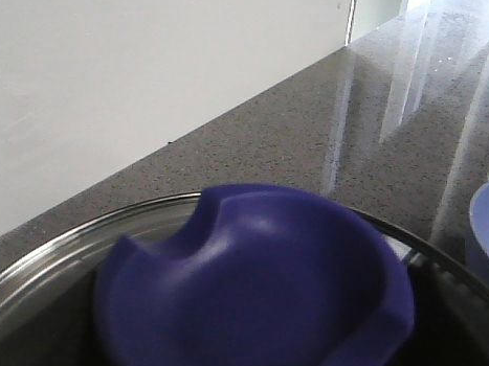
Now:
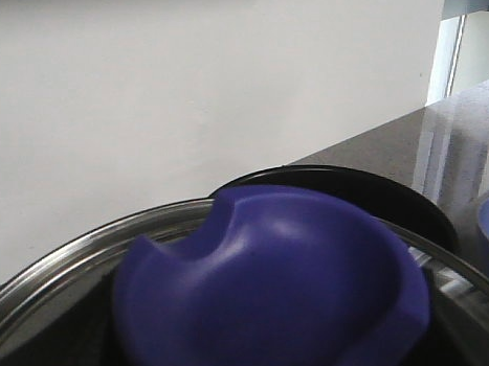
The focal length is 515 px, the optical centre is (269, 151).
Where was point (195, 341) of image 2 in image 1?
on the gripper
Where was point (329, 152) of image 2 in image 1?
[232, 116]
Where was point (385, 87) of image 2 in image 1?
[299, 23]
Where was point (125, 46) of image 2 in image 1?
out of view
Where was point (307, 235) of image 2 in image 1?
moved
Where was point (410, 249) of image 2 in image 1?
moved
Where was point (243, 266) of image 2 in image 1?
moved
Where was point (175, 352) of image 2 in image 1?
on the gripper
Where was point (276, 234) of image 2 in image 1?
moved
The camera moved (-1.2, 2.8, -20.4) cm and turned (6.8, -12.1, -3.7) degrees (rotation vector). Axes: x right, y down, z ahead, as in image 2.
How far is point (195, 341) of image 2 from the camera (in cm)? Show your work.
Same point in image 1: it moves with the camera, so can't triangulate
Estimated depth ≈ 9.6 cm
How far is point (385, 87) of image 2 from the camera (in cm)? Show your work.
Same point in image 1: (299, 23)
Lens distortion: small
Without the rotation = (299, 23) rotated by (-6.8, 12.1, 3.7) degrees = (416, 89)
Shift in x = 416 − 385 = 31 px
Pixels from centre = 416 − 269 = 147 px
Depth = (focal length × move right − pixels from centre × move ahead) ÷ shift = (515 × (-1.2) − 147 × (-20.4)) ÷ 31 = (-618 − (-2998.8)) ÷ 31 = 2380.8 ÷ 31 = 76.8 cm
